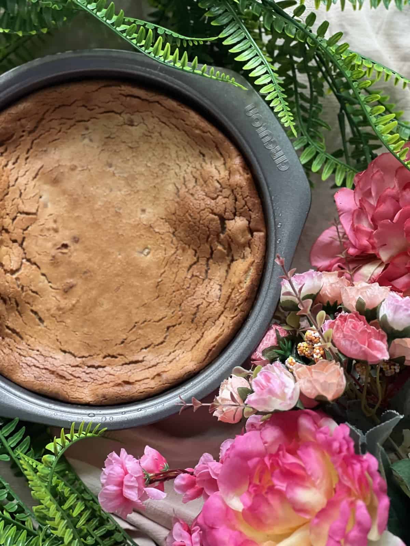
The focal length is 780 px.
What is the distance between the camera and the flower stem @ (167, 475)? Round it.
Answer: Around 0.55 metres.
